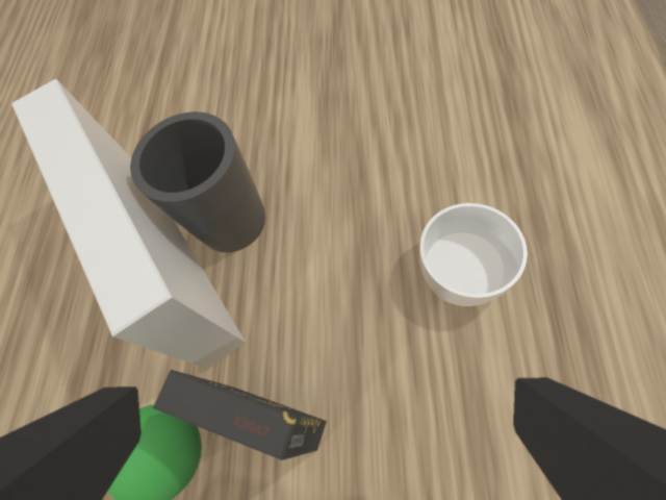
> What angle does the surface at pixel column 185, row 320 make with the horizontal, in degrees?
roughly 90 deg
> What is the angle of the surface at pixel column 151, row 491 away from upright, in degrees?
roughly 40 deg
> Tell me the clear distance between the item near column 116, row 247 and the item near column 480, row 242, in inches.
roughly 3.7 inches
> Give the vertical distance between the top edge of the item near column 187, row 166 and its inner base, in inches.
roughly 2.3 inches
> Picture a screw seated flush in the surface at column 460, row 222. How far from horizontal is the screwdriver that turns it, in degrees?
roughly 8 deg
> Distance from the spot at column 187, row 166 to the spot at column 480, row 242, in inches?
roughly 6.2 inches
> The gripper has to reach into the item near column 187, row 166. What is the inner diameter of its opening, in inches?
roughly 1.6 inches
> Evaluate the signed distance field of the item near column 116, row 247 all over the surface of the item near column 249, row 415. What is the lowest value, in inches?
roughly 0.7 inches
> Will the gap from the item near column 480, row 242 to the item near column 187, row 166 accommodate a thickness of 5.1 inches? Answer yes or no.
no
